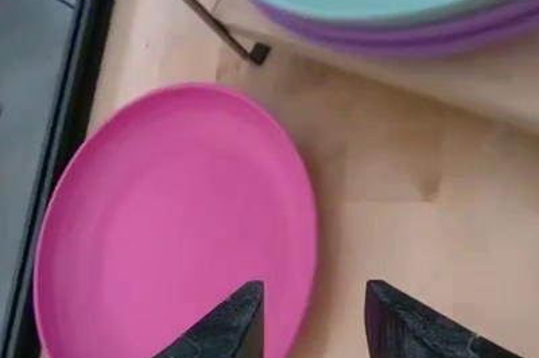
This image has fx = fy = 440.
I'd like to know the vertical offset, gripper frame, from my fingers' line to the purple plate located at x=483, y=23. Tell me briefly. 0.069 m up.
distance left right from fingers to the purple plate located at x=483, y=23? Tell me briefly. Best guess: 0.051 m right.
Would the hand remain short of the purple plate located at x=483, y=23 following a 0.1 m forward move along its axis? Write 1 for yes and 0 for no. 0
